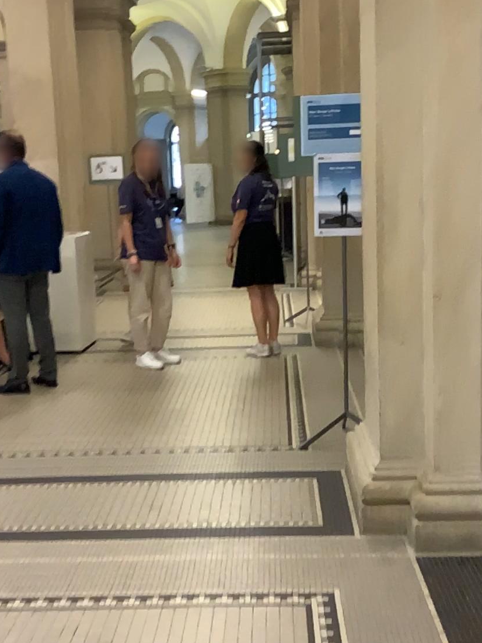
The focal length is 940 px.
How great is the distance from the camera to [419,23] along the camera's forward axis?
3355mm

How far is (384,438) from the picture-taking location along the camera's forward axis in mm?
3810

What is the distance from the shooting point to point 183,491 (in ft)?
13.7

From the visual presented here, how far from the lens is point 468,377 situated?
3.52m

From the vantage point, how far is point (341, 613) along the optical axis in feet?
9.97

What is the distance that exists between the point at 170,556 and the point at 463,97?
1.99 meters

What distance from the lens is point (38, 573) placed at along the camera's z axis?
3.41 meters

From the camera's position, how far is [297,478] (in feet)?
13.9

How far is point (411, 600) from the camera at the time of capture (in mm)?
3120

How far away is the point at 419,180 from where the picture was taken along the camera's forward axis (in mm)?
3491

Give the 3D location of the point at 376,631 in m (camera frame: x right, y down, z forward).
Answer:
(0.42, 0.96, 2.92)

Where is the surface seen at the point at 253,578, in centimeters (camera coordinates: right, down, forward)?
(4, 92, 334)

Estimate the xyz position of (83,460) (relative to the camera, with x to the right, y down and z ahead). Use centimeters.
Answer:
(-79, 69, 466)
